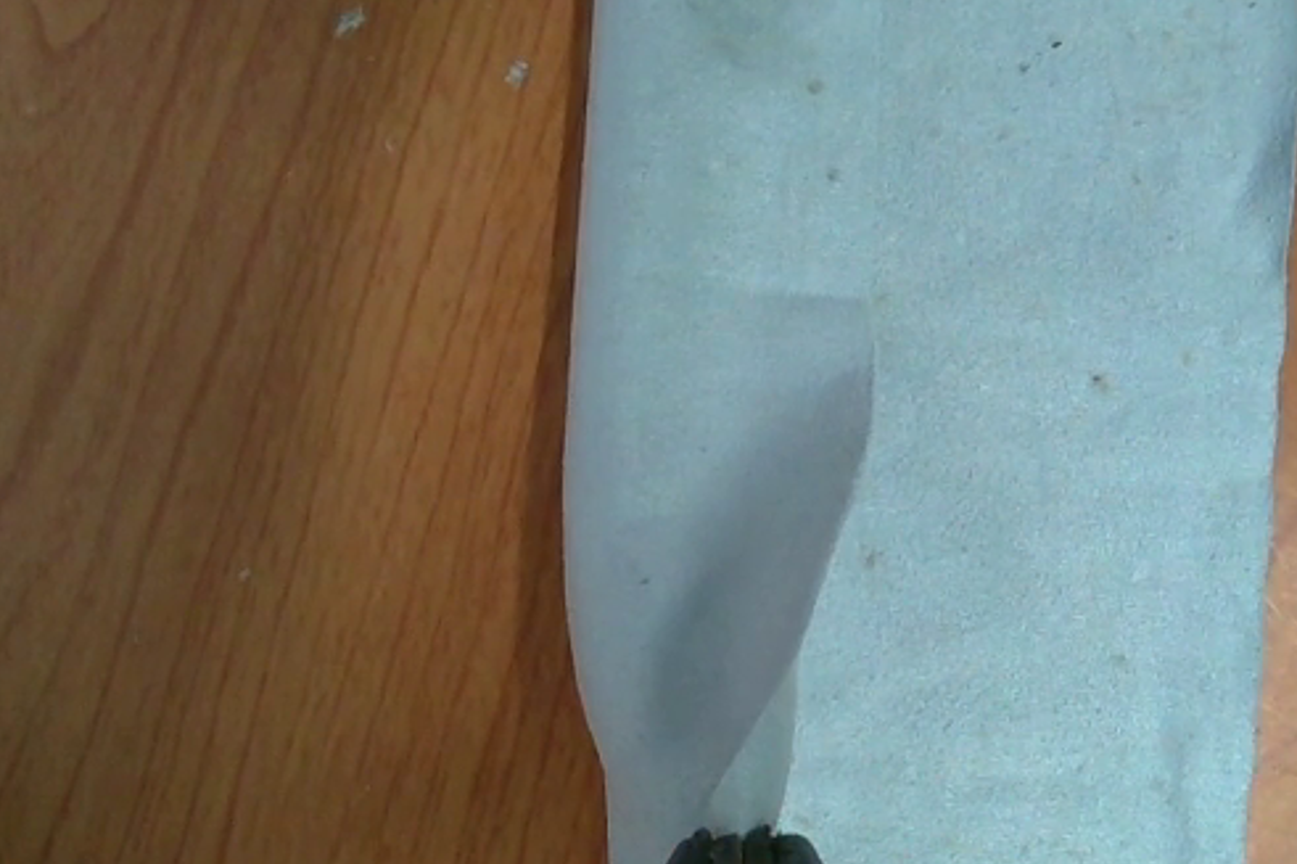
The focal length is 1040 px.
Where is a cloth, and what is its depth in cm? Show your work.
Position in the image: (931, 262)
Opposite edges: (570, 427), (1268, 474)
Size in the image = √((1268 − 570)² + (474 − 427)²) = 700 px
Physical size ≈ 9.0 cm
Distance from the camera = focal length × physical size ÷ size in the image = 1040 × 9.0 ÷ 700 = 13.4 cm
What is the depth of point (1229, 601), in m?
0.133
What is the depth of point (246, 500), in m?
0.133
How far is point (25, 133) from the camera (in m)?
0.134
